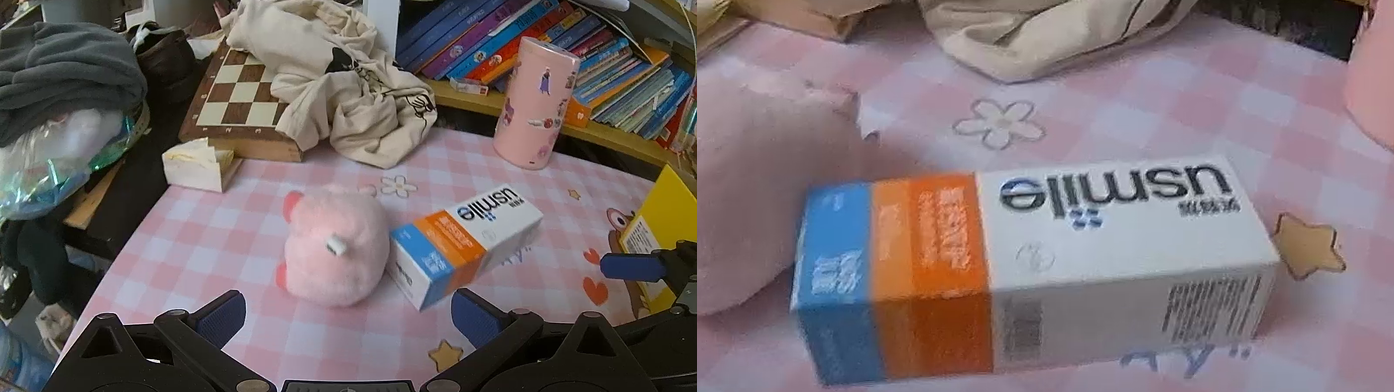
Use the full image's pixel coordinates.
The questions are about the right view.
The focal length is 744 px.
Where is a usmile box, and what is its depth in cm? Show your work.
Location: (1038, 263)
Endpoints: (792, 288), (1275, 248)
Span in the image = sqrt((1275 - 792)**2 + (288 - 248)**2) = 485 px
Physical span ~ 14.6 cm
Distance = focal length * physical span / span in the image = 744 * 14.6 / 485 = 22.4 cm
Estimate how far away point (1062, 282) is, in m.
0.21
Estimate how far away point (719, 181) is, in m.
0.21
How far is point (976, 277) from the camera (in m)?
0.21
